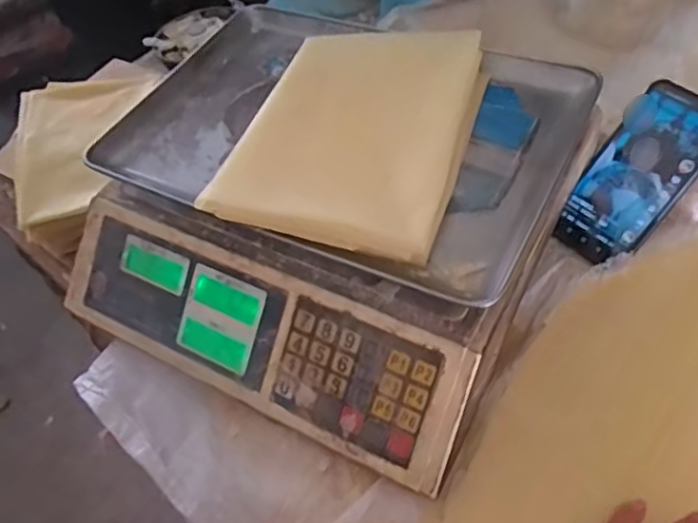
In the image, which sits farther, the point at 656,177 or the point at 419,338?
the point at 656,177

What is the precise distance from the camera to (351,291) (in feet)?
1.337

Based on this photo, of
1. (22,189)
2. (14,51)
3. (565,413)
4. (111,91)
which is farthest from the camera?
(14,51)

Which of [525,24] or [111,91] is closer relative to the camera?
[525,24]

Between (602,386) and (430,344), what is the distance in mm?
146

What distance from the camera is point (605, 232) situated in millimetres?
497

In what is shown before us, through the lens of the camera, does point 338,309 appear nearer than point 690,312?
Yes

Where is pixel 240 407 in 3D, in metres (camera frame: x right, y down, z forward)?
(-0.080, 0.107, 0.458)

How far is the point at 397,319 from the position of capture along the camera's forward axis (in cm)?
38.9

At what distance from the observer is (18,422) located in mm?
1017

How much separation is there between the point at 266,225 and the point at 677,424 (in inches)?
12.07

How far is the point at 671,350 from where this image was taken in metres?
0.445

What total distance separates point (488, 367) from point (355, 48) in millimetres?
276

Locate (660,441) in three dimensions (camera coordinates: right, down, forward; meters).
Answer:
(0.209, 0.121, 0.410)

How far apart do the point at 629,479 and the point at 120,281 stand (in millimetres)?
393

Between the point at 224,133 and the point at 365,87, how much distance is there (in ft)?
0.386

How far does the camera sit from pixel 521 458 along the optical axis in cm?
41.0

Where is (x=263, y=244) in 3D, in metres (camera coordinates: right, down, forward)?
(-0.061, -0.012, 0.442)

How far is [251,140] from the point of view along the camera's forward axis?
44.1 centimetres

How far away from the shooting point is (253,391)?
433 millimetres

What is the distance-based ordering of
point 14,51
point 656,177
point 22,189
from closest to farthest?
point 656,177 → point 22,189 → point 14,51

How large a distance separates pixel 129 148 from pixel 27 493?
2.326 feet

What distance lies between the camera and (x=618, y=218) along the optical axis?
494mm
